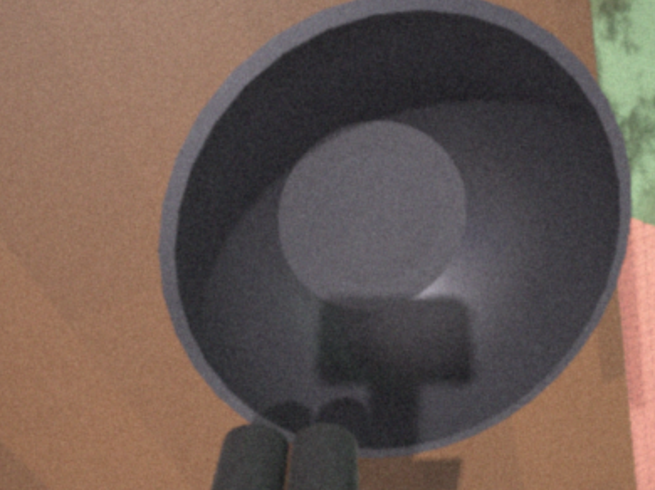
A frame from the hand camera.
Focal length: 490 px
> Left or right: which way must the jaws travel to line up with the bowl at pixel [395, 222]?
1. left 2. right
2.
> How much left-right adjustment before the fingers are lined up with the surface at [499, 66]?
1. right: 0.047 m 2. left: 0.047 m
1.
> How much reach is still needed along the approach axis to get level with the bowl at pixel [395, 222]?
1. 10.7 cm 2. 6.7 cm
2.
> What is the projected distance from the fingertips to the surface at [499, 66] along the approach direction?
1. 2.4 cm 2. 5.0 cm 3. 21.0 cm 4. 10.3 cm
2.
